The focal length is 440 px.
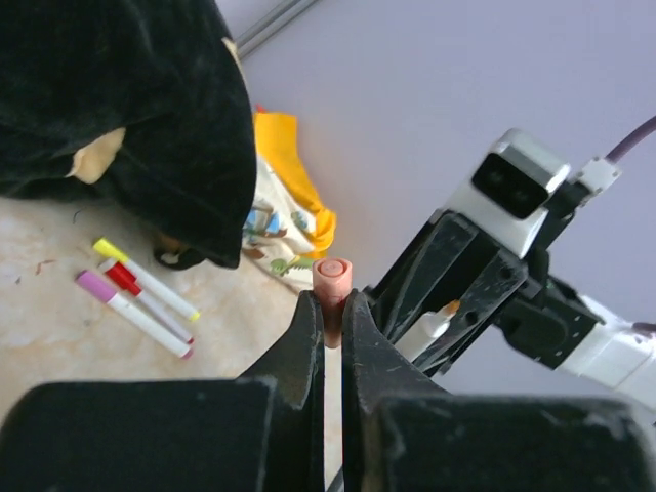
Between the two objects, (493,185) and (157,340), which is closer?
(493,185)

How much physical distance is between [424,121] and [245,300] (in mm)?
445

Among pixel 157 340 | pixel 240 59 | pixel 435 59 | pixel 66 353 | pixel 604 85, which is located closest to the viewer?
pixel 66 353

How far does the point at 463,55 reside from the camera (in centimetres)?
73.8

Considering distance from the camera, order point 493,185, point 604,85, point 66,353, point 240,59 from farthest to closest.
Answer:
1. point 240,59
2. point 604,85
3. point 66,353
4. point 493,185

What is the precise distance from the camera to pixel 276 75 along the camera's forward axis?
85.9cm

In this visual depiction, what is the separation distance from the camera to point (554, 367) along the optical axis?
355 millimetres

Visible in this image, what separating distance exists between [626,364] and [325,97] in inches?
25.61

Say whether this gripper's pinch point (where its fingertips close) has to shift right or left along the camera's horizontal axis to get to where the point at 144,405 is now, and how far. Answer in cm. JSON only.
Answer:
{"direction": "left", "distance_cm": 1.6}

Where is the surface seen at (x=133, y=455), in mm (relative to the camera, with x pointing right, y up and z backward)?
(-14, -15, -31)

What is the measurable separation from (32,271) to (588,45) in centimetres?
78.4

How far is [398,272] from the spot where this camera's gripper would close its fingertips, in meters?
0.146

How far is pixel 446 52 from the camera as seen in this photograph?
748 millimetres

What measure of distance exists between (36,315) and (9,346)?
31mm

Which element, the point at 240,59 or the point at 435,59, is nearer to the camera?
the point at 435,59

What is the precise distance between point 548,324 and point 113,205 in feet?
1.326

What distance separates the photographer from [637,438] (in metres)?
0.031

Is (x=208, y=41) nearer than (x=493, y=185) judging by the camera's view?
No

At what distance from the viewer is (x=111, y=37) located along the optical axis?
267 millimetres

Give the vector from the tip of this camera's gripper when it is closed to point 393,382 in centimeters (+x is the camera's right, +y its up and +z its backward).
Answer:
(0.9, -0.5, 7.2)

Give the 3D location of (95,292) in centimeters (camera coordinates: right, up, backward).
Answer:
(-18.9, -3.8, -36.3)

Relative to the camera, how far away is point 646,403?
1.214 feet

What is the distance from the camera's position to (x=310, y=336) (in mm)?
102

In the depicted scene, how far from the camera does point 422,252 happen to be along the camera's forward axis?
0.263 metres

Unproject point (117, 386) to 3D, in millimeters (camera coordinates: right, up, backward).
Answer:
(-16, -11, -34)

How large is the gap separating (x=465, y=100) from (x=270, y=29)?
39.5cm

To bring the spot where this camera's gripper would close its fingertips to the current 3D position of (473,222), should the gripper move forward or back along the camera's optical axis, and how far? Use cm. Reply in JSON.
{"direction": "forward", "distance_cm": 12.7}
